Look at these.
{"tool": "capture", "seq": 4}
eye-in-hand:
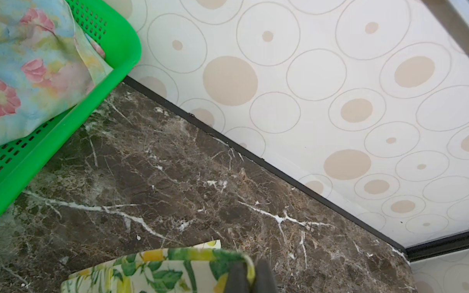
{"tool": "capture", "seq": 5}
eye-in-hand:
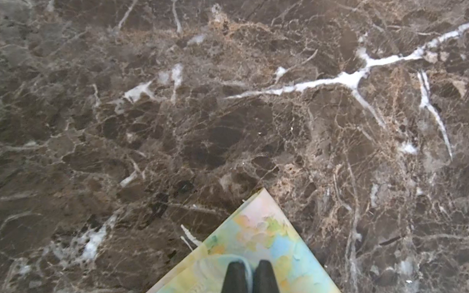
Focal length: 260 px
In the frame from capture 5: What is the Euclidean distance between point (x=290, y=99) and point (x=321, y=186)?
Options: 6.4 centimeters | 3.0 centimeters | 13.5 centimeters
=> 6.4 centimeters
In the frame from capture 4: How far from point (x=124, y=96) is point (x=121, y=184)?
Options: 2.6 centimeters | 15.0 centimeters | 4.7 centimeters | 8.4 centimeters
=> 15.0 centimeters
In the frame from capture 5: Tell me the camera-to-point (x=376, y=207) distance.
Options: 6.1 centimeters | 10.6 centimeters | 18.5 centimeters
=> 18.5 centimeters
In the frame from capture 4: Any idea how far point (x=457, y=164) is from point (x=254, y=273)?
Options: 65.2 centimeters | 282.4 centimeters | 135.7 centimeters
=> 65.2 centimeters
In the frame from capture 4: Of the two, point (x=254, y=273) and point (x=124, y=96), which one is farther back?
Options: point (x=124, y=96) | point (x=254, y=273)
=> point (x=124, y=96)
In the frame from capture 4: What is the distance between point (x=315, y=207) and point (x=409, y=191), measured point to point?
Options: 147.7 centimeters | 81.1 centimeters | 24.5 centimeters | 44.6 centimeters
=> 24.5 centimeters
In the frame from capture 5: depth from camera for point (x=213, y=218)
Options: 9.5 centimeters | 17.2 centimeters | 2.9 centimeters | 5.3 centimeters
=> 17.2 centimeters
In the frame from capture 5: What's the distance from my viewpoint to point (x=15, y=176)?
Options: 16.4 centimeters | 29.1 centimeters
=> 16.4 centimeters
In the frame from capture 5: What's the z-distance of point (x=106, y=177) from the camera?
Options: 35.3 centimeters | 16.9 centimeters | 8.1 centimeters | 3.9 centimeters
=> 16.9 centimeters
